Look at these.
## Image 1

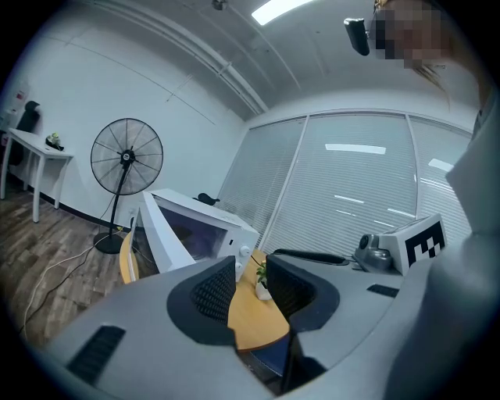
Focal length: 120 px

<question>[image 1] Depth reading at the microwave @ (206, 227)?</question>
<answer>2.0 feet.</answer>
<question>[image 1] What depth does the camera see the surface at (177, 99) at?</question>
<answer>4.2 feet.</answer>
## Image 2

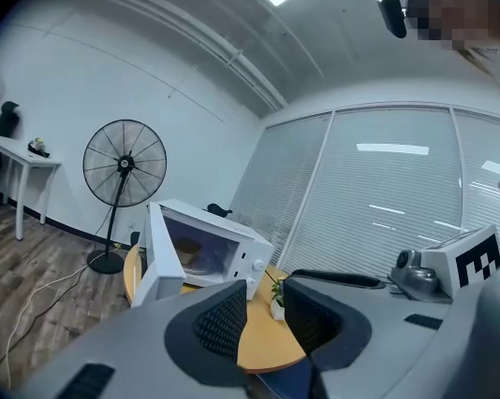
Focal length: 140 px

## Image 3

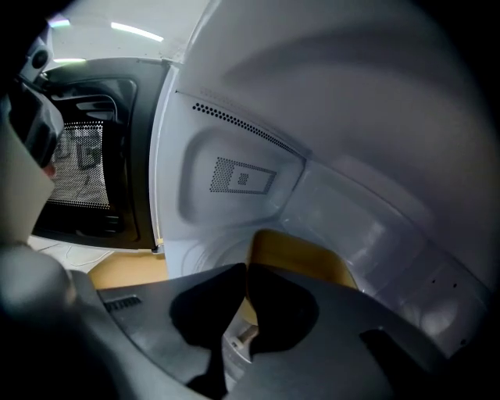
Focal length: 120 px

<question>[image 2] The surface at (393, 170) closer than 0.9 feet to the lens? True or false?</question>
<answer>False.</answer>
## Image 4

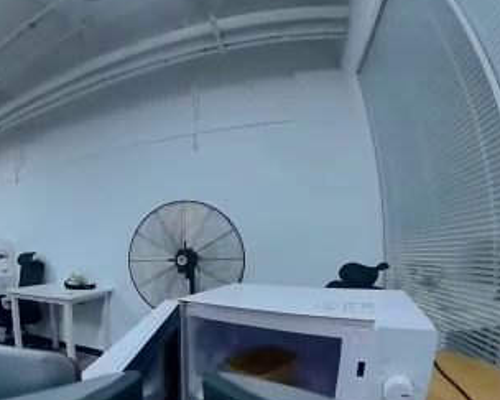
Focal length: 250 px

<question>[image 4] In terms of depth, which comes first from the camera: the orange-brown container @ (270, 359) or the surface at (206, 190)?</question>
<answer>The orange-brown container @ (270, 359).</answer>
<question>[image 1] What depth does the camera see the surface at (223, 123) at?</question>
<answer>6.2 feet.</answer>
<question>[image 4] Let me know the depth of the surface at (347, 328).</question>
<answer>1.1 feet.</answer>
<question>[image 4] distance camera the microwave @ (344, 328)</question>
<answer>1.1 feet.</answer>
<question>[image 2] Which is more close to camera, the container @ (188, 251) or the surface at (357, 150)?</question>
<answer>The container @ (188, 251).</answer>
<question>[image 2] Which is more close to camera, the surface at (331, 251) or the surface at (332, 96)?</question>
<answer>The surface at (331, 251).</answer>
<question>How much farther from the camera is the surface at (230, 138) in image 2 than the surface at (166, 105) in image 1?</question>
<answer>2.8 feet.</answer>
